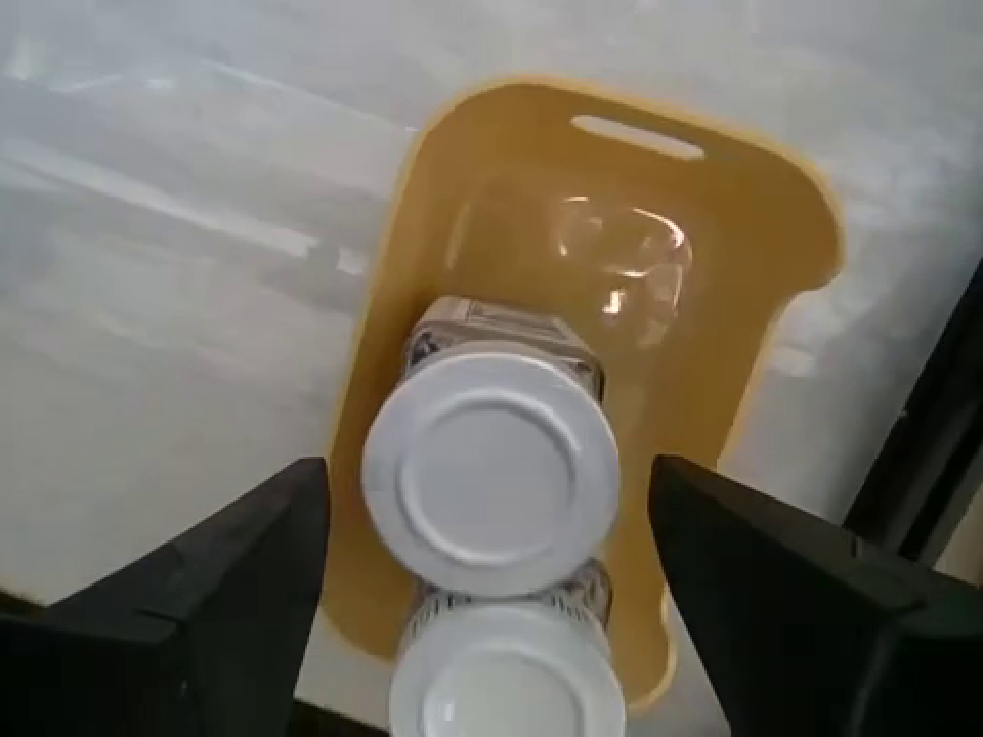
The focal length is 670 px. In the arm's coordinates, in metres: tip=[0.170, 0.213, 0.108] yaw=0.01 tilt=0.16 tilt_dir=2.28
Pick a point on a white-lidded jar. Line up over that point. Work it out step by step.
White-lidded jar: at (488, 475)
Where the gripper would land: (500, 462)
Offset right in the picture ~ -0.002 m
Offset up in the picture ~ -0.002 m
Picture right, in the arm's axes = (cos(yaw), sin(yaw)) = (cos(0.01), sin(0.01)) = (1.000, 0.010)
Picture up, in the arm's axes = (-sin(yaw), cos(yaw)) = (-0.010, 1.000)
Move = offset right * picture right + offset up * picture up = -0.002 * (1.000, 0.010) + (-0.002) * (-0.010, 1.000) = (-0.002, -0.002) m
Target = tip + move = (0.170, 0.213) + (-0.002, -0.002) = (0.168, 0.211) m
Length of the move = sqrt((-0.002)**2 + (-0.002)**2) = 0.003 m
Lined up already (within 0.02 m)? 0.003 < 0.02, so yes
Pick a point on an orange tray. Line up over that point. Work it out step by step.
Orange tray: at (791, 185)
Where the gripper would land: (500, 462)
Offset right in the picture ~ 0.063 m
Offset up in the picture ~ 0.049 m
Picture right, in the arm's axes = (cos(yaw), sin(yaw)) = (cos(0.01), sin(0.01)) = (1.000, 0.010)
Picture up, in the arm's axes = (-sin(yaw), cos(yaw)) = (-0.010, 1.000)
Move = offset right * picture right + offset up * picture up = 0.063 * (1.000, 0.010) + 0.049 * (-0.010, 1.000) = (0.063, 0.050) m
Target = tip + move = (0.170, 0.213) + (0.063, 0.050) = (0.233, 0.263) m
Length of the move = sqrt(0.063**2 + 0.050**2) = 0.080 m
Lined up already (within 0.02 m)? 0.080 >= 0.02, so no
